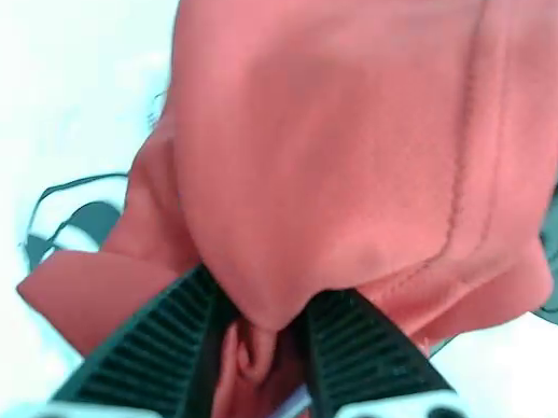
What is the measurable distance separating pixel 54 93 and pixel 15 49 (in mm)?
44

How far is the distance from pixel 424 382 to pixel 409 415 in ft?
0.03

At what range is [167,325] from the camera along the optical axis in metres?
0.10

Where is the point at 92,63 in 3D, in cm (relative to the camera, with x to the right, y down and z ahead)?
(-11.7, -9.2, 30.5)

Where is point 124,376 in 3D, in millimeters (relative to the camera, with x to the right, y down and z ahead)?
(-27, 29, 87)

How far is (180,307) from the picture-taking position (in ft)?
0.34

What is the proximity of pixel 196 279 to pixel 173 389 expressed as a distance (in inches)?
1.18

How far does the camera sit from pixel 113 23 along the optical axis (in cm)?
30.6

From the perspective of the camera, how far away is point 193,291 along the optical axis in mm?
109

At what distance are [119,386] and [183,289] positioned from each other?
0.03m

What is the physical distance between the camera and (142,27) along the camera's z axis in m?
0.30

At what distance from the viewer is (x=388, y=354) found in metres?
0.09

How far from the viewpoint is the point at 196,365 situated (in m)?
0.09

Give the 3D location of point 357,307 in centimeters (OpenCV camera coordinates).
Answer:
(1.6, 2.1, 10.2)

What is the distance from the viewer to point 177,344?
95 mm

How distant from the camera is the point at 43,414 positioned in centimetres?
7.5
